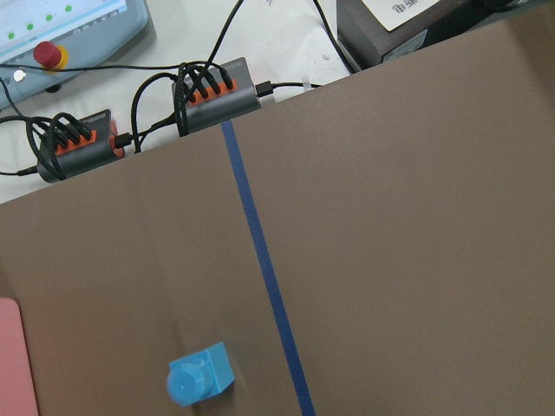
Give the depth of the spot at pixel (200, 51) relative to the camera. Measure in centimetres. Round it.
The z-distance from the camera to the spot at pixel (200, 51) is 50 centimetres.
quick q: the spot at pixel (413, 218) under 40 centimetres from the cam? Write 1 for yes and 0 for no.
1
Length of the straight line joining the spot at pixel (257, 172) and the spot at pixel (135, 269) in centimetres? Round it.
Measured in 3D, the distance from the spot at pixel (257, 172) to the spot at pixel (135, 269) is 13 centimetres.
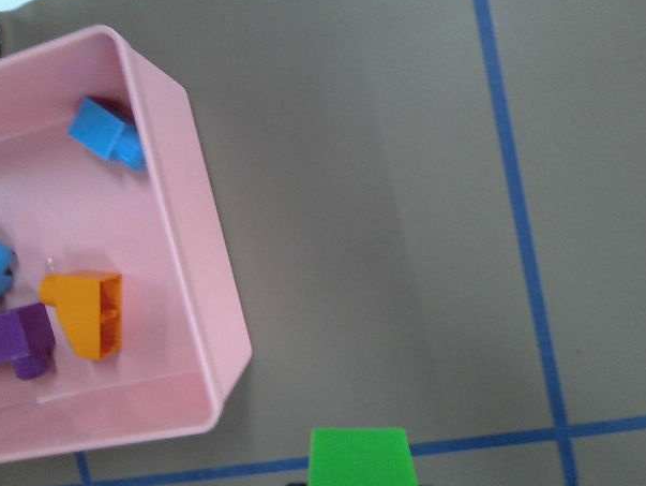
Give the depth of the spot at pixel (251, 147) relative to the camera. Measure in centimetres. Round it.
The z-distance from the camera to the spot at pixel (251, 147) is 38 centimetres.
quick q: the spot at pixel (506, 262) under 61 centimetres from the cam? Write 1 for yes and 0 for no.
1
Length of the straight line joining the spot at pixel (406, 357) and the spot at pixel (433, 330) in centimetres? Round it.
Measured in 3D, the distance from the spot at pixel (406, 357) to the spot at pixel (433, 330) is 3 centimetres.
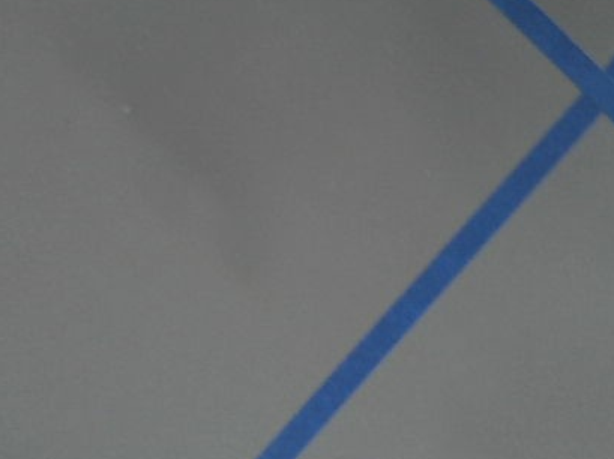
Give the depth of the spot at pixel (410, 369) relative to the camera. Measure in centimetres. Round it.
The z-distance from the camera to the spot at pixel (410, 369) is 24 centimetres.
quick q: the spot at pixel (225, 27) under 10 centimetres from the cam? Write 1 for yes and 0 for no.
0
Length of the straight line joining the spot at pixel (293, 272) and the spot at pixel (102, 116) in centimetres? Round it.
Measured in 3D, the distance from the spot at pixel (293, 272) to the spot at pixel (102, 116) is 8 centimetres.
